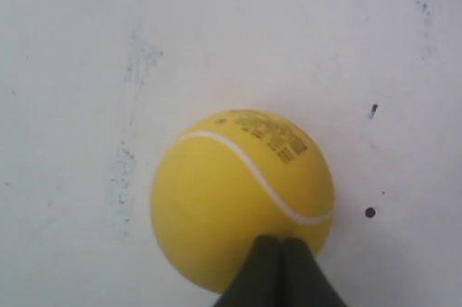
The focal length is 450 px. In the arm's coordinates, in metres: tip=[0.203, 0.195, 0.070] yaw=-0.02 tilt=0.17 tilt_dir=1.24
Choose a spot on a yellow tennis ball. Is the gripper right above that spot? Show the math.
Yellow tennis ball: pixel (243, 176)
Spot straight below the gripper: (268, 203)
Gap right in the picture ≈ -0.009 m
Gap up in the picture ≈ 0.025 m
Picture right, in the arm's axes = (cos(yaw), sin(yaw)) = (cos(-0.02), sin(-0.02)) = (1.000, -0.020)
Picture up, in the arm's axes = (-sin(yaw), cos(yaw)) = (0.020, 1.000)
Move = gap right · picture right + gap up · picture up = -0.009 · (1.000, -0.020) + 0.025 · (0.020, 1.000) = (-0.008, 0.025) m
Target = tip + move = (0.203, 0.195) + (-0.008, 0.025) = (0.195, 0.220) m
Distance to move = √((-0.008)² + 0.025²) = 0.026 m
Lined up (within 0.02 m)? 0.026 ≥ 0.02, so no
